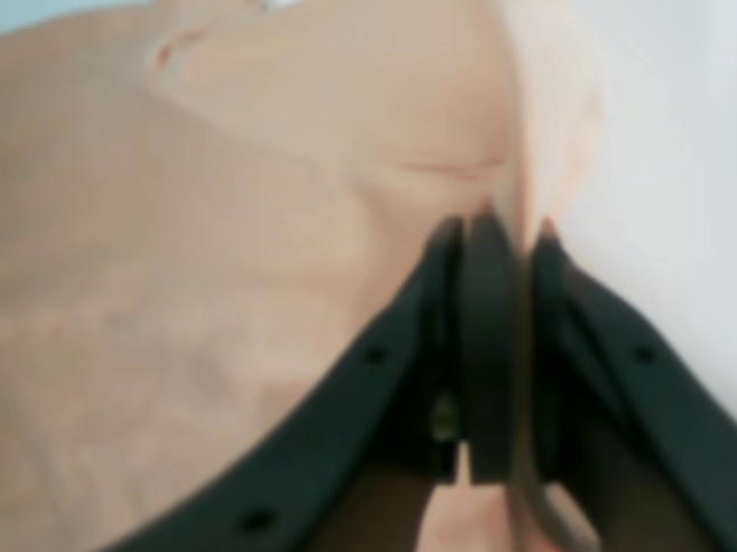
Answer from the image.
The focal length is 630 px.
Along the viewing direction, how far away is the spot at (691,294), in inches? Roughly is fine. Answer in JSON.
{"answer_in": 6}
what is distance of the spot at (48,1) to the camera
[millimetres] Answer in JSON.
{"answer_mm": 348}
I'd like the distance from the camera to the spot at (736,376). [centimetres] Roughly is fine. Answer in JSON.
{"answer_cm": 14}
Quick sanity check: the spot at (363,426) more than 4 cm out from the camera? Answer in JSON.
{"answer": true}
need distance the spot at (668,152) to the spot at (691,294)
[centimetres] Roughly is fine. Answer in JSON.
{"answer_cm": 4}
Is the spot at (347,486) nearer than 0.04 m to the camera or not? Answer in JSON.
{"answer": false}
